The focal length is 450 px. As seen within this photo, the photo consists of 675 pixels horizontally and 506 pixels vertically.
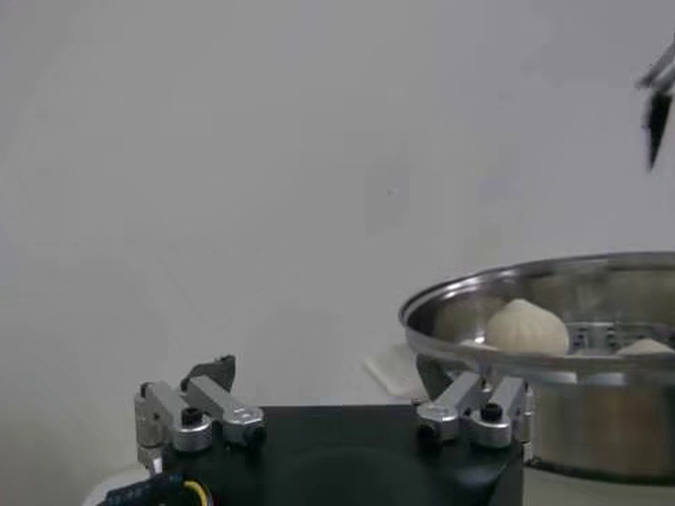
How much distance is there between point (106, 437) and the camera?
62.5 cm

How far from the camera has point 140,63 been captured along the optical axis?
1.896ft

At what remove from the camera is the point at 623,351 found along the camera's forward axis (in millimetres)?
413

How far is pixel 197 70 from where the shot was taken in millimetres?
588

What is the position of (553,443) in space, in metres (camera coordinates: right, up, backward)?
(0.125, -0.111, -0.270)

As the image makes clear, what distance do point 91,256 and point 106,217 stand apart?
0.058 meters

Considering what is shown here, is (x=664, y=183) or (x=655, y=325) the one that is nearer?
(x=655, y=325)

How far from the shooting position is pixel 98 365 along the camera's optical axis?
612mm

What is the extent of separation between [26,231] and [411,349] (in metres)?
0.539

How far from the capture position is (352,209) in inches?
25.02

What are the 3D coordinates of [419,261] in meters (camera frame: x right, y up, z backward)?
(0.116, -0.013, -0.657)

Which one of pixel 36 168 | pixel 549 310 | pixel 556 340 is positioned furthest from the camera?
pixel 36 168

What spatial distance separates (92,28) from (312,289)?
453mm

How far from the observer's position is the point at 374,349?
2.173 ft

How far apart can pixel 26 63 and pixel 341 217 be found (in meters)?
0.462

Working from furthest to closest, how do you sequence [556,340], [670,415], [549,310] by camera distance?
[549,310]
[556,340]
[670,415]

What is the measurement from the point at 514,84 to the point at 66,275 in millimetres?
675

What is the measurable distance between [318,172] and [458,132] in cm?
20.3

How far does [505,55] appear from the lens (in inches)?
25.16

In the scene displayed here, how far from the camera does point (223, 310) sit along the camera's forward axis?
24.69 inches

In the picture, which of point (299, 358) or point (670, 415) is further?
point (299, 358)

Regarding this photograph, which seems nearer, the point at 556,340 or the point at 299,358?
the point at 556,340

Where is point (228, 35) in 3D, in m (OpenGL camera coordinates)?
(-0.145, 0.288, -0.589)
